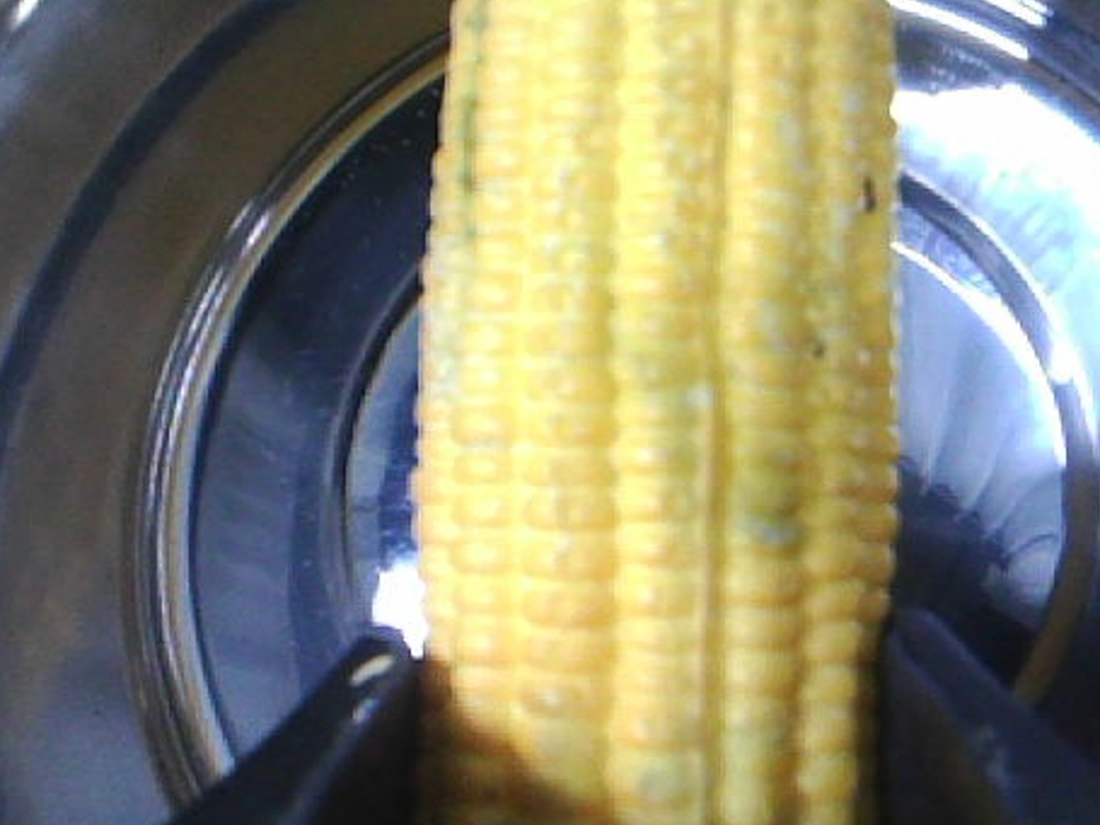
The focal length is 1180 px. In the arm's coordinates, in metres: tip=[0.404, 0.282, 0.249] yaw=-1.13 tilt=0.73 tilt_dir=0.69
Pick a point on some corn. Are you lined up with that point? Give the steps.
Corn: pixel (658, 482)
Going straight down, the gripper lands at: (645, 705)
Gap right in the picture ~ 0.006 m
Gap up in the picture ~ 0.016 m
Picture right, in the arm's axes = (cos(yaw), sin(yaw)) = (cos(-1.13), sin(-1.13)) = (0.427, -0.904)
Picture up, in the arm's axes = (-sin(yaw), cos(yaw)) = (0.904, 0.427)
Move = gap right * picture right + gap up * picture up = 0.006 * (0.427, -0.904) + 0.016 * (0.904, 0.427) = (0.017, 0.001) m
Goal = tip + move = (0.404, 0.282) + (0.017, 0.001) = (0.421, 0.283) m
Length of the move = sqrt(0.017**2 + 0.001**2) = 0.017 m
Lined up (within 0.02 m)? 0.017 < 0.02, so yes
